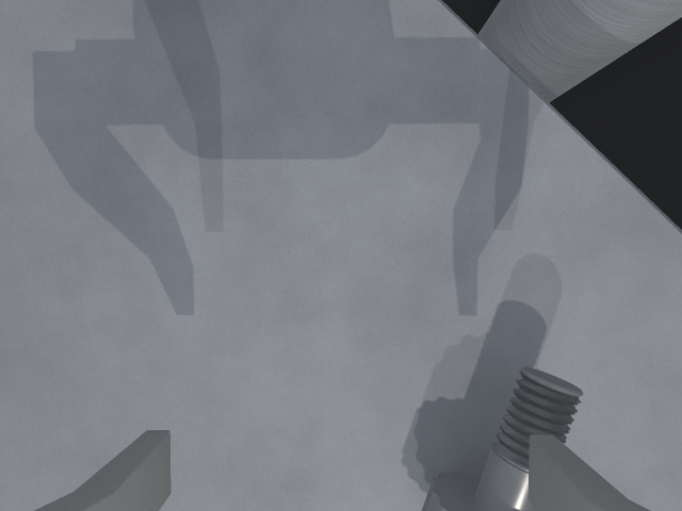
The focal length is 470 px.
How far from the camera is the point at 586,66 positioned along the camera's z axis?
30.8 cm

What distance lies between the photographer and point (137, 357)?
17.7cm

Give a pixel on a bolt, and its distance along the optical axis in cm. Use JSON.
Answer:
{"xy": [510, 455], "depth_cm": 14.9}

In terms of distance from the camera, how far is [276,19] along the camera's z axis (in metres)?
0.171

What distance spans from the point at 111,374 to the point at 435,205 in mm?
137

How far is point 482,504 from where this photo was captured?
5.92 inches

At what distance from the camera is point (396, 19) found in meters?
0.170

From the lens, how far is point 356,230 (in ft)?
0.571

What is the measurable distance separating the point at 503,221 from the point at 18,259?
0.593 ft

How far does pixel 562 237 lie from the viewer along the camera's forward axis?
0.173 meters

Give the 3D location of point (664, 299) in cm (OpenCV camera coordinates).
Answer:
(11.9, 1.6, 17.4)

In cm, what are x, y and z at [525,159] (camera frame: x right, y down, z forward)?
(6.8, -3.5, 17.2)

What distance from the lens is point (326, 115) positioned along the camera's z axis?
0.565 ft

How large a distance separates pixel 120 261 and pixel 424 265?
0.113 meters

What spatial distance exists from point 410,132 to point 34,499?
7.84 inches
